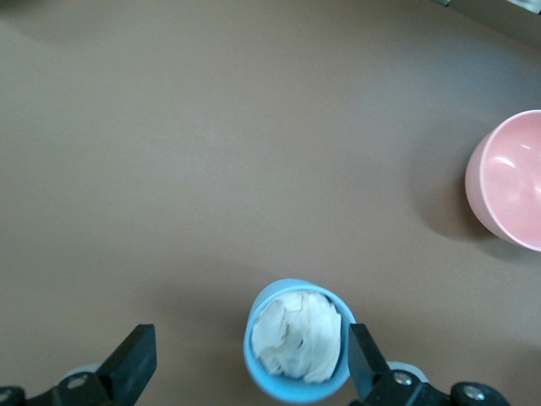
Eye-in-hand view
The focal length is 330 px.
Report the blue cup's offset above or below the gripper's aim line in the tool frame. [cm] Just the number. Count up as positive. -6.9
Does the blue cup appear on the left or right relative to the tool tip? right
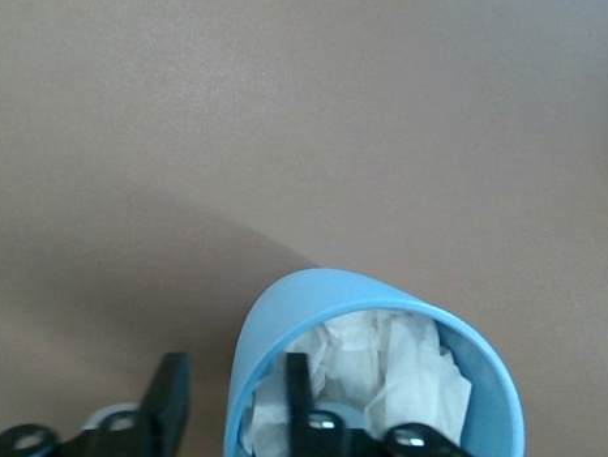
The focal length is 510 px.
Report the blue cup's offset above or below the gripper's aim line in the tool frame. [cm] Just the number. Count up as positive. -0.7
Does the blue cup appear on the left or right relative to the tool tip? right
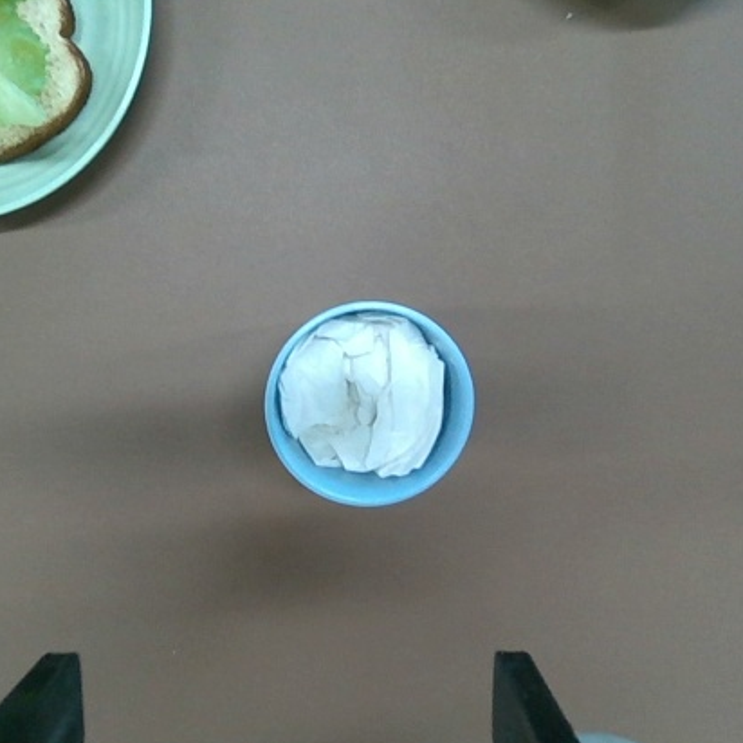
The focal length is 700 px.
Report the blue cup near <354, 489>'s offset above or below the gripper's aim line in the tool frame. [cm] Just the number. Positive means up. 1.7
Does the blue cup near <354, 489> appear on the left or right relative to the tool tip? right
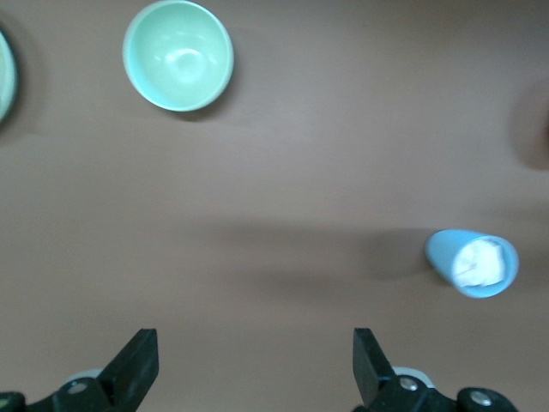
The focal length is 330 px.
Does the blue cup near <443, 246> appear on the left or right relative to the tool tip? right
